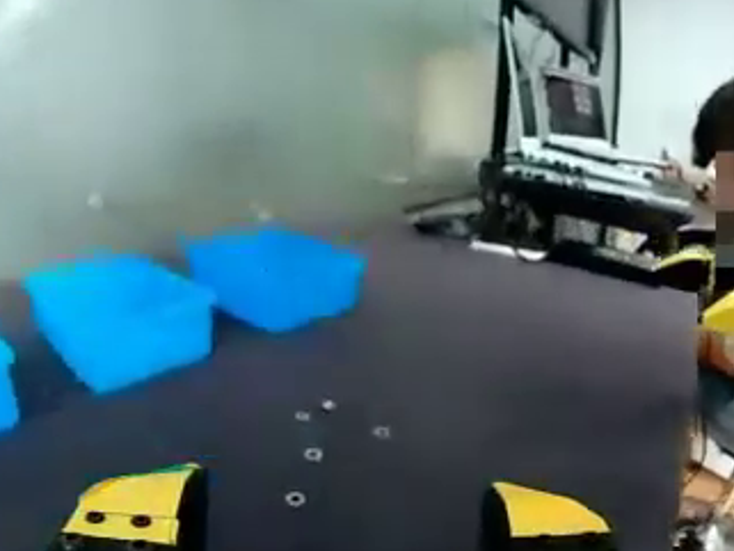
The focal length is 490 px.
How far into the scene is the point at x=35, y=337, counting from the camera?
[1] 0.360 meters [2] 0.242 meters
1

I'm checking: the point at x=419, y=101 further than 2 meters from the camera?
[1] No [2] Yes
1

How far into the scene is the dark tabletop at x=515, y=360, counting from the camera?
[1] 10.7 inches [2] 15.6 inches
2

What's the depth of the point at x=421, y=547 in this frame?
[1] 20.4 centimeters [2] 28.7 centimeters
1

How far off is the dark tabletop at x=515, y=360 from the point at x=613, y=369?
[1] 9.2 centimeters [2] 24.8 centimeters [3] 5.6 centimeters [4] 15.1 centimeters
1

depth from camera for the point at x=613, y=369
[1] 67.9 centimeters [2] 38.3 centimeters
2

